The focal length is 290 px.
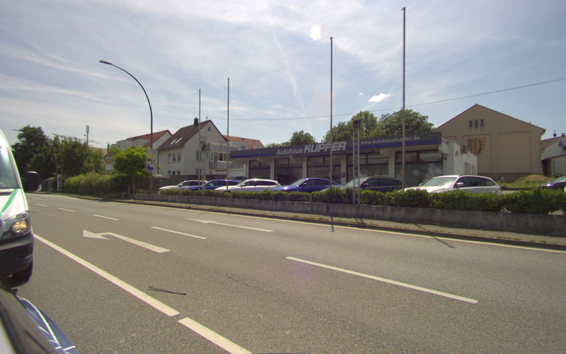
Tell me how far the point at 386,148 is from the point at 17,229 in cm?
1986

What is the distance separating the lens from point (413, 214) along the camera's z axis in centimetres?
915

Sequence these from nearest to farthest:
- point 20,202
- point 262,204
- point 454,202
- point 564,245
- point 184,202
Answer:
point 20,202 < point 564,245 < point 454,202 < point 262,204 < point 184,202

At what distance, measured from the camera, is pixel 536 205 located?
7357mm

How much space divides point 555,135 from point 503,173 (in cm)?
5541

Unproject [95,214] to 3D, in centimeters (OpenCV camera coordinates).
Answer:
(-864, 178, 1386)

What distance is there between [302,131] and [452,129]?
1012 inches

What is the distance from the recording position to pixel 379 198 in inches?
407

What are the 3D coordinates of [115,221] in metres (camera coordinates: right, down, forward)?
(-6.09, 1.67, 10.97)

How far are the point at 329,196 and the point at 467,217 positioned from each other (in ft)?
15.1

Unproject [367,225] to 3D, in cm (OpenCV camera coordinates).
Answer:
(264, 142, 874)

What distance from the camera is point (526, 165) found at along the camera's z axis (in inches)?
1685

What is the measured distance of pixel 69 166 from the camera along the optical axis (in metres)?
50.9

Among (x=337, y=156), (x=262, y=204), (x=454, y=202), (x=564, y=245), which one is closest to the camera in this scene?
(x=564, y=245)

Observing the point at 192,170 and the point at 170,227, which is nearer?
the point at 170,227

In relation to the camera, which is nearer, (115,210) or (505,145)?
(115,210)

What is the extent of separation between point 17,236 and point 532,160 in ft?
182

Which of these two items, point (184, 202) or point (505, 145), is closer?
point (184, 202)

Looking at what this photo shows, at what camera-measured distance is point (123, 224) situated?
1056 cm

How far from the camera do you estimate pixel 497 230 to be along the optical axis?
24.3 ft

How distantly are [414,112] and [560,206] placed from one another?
40.2 meters

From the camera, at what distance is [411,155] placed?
21.5 m

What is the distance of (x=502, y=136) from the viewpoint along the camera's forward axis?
44507mm
